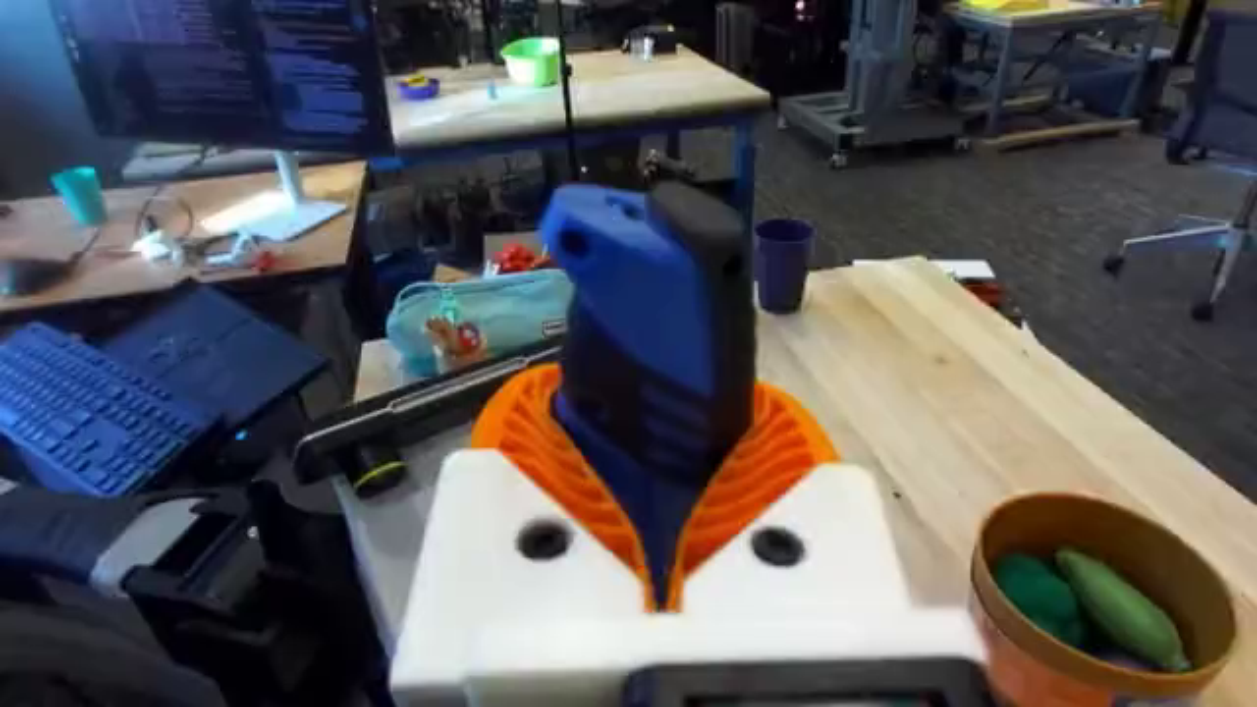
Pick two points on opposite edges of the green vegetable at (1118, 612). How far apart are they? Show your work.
Actual span: about 3.4 cm
Opposite edges: (1103, 632), (1138, 590)
Span in pixels = sqrt((1138 - 1103)^2 + (632 - 590)^2) = 55 px
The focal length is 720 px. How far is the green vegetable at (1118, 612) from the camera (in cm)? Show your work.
Distance from the camera = focal length * actual span / span in pixels = 720 * 3.4 / 55 = 44.5 cm
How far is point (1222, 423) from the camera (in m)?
1.819
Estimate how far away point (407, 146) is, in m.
1.591
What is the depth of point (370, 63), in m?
1.118
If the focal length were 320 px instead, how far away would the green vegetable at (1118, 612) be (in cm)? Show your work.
Distance from the camera = focal length * actual span / span in pixels = 320 * 3.4 / 55 = 19.8 cm
